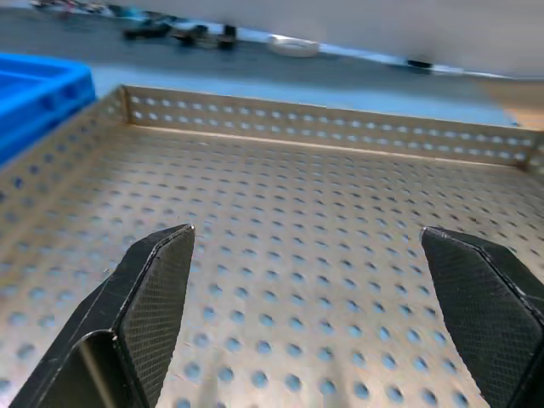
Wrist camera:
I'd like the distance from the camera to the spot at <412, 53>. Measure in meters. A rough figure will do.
0.58 meters.
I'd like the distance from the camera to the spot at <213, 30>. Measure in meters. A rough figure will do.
0.65 meters.
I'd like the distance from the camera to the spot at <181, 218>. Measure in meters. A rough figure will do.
0.23 meters.
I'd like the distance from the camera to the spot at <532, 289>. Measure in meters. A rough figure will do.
0.06 meters.
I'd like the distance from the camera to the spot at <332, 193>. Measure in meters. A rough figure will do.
0.27 meters.
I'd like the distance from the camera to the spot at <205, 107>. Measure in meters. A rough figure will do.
0.32 meters.
